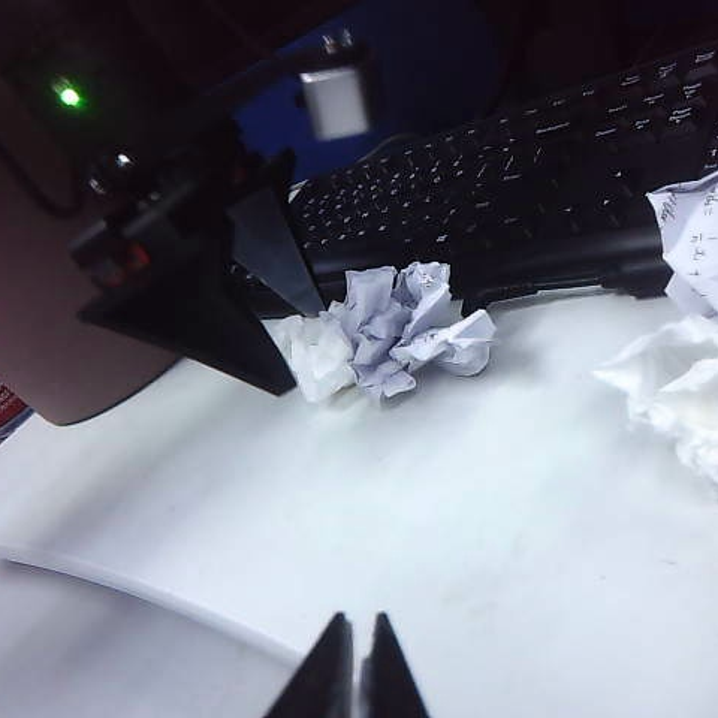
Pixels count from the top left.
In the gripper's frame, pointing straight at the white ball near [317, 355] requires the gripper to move down.
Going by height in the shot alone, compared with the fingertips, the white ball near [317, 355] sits higher.
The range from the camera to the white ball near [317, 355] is 31.0 centimeters.
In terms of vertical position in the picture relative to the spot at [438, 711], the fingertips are further up.
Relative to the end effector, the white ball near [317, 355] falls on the left.
